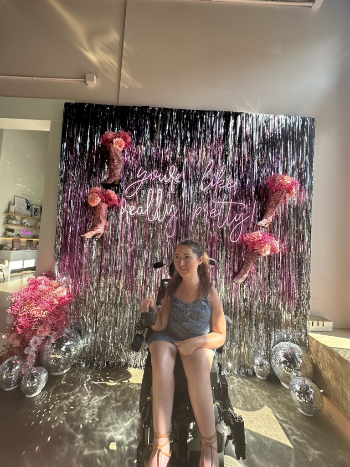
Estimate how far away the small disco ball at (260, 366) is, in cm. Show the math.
Endpoints: (261, 356), (262, 379)
Real span: about 25.8 cm
Apparent span = sqrt((262 - 261)^2 + (379 - 356)^2) = 23 px
Focal length: about 220 px
Depth = focal length * real span / apparent span = 220 * 25.8 / 23 = 246.8 cm
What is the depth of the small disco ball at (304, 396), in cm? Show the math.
Endpoints: (306, 377), (306, 416)
Real span: about 33.2 cm
Apparent span = 416 - 377 = 39 px
Depth = focal length * real span / apparent span = 220 * 33.2 / 39 = 187.3 cm
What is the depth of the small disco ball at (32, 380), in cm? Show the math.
Endpoints: (44, 367), (25, 396)
Real span: about 31.2 cm
Apparent span = sqrt((44 - 25)^2 + (396 - 367)^2) = 35 px
Depth = focal length * real span / apparent span = 220 * 31.2 / 35 = 196.1 cm
